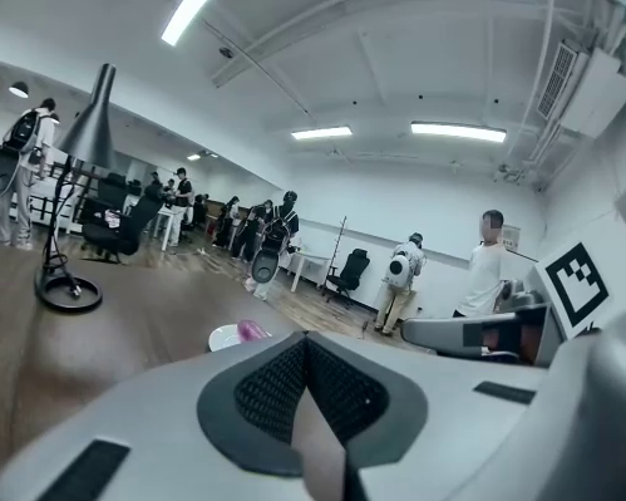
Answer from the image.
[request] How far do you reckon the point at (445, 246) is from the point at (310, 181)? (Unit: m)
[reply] 3.4
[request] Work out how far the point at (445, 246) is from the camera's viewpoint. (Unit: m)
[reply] 3.1
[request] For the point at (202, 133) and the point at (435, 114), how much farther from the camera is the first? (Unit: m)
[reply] 0.7
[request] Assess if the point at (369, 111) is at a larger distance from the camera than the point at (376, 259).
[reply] no
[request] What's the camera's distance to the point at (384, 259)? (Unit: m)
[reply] 3.6
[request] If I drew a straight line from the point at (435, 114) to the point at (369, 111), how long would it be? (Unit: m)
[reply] 1.1
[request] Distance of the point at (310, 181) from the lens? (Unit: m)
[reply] 4.6
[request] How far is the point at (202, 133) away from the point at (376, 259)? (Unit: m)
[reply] 4.3
